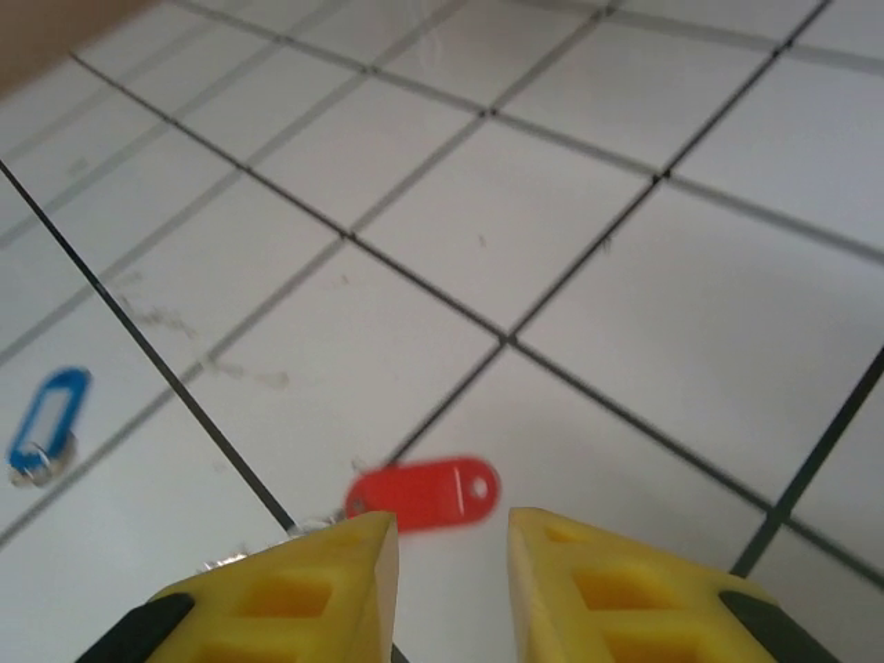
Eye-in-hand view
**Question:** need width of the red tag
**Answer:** 2.3 centimetres

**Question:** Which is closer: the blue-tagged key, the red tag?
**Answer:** The red tag

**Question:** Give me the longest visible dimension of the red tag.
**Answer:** 5.2 centimetres

